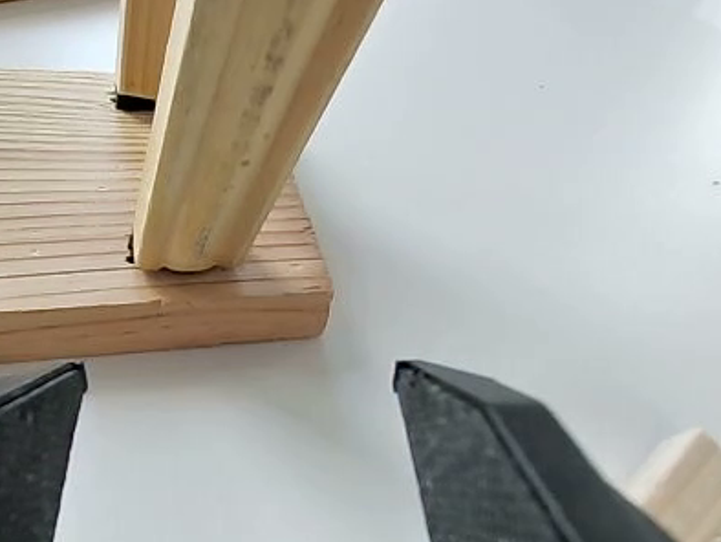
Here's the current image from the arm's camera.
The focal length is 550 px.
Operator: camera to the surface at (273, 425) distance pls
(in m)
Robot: ~0.170 m
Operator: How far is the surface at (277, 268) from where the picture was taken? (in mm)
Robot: ~185 mm
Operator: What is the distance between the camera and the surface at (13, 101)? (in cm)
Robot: ~20.8 cm
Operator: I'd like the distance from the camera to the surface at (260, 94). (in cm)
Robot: ~13.2 cm
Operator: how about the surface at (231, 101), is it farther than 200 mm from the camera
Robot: nope
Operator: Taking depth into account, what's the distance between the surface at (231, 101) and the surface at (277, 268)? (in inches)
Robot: ~2.6 in
